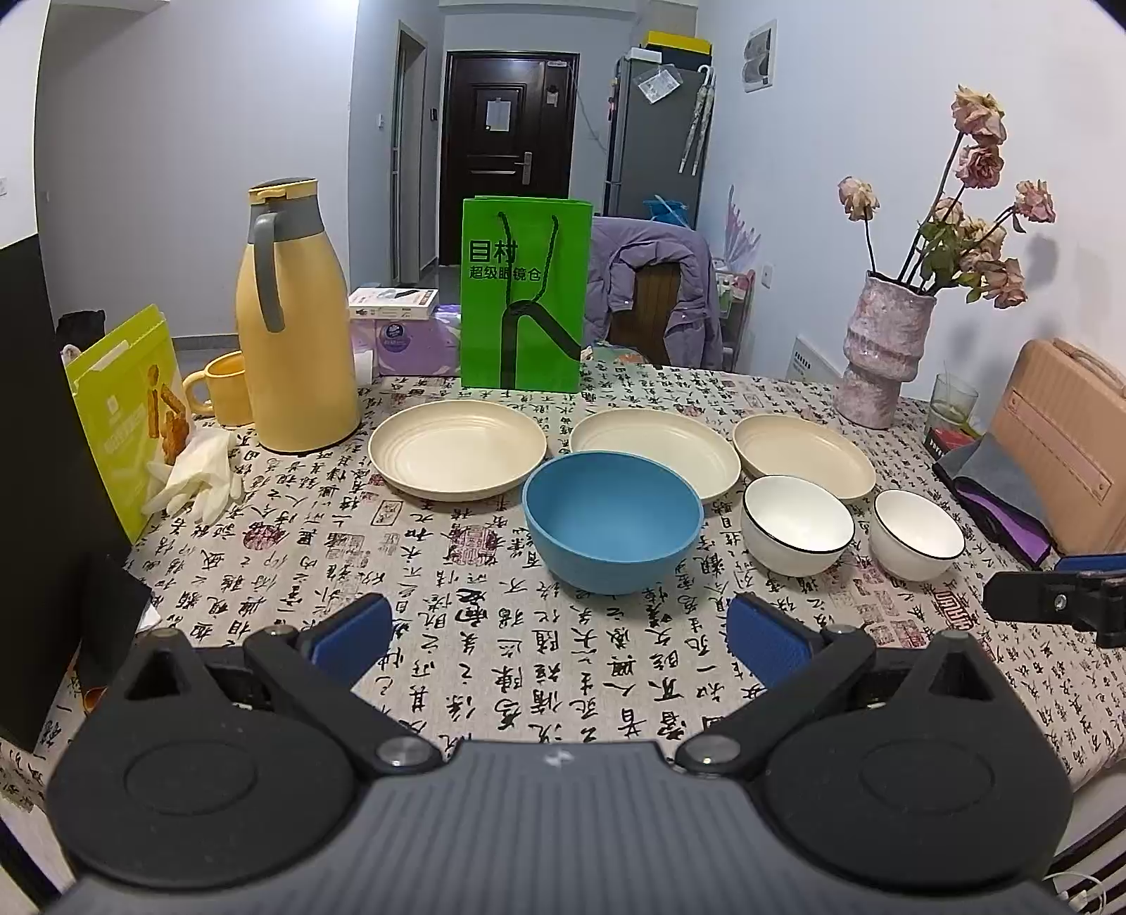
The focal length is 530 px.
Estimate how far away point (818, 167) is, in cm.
148.8
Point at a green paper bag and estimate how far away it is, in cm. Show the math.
Location: (526, 268)
Opposite edges: (461, 290), (585, 297)
Apparent span = √((585 - 461)² + (297 - 290)²) = 124 px
Physical span ≈ 17.2 cm
Distance = focal length × physical span / apparent span = 530 × 17.2 / 124 = 73.5 cm
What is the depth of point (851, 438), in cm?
73.1
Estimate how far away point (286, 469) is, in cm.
55.8
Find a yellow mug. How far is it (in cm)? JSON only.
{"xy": [224, 376], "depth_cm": 59.3}
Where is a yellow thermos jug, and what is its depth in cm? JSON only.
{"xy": [291, 300], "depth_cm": 49.2}
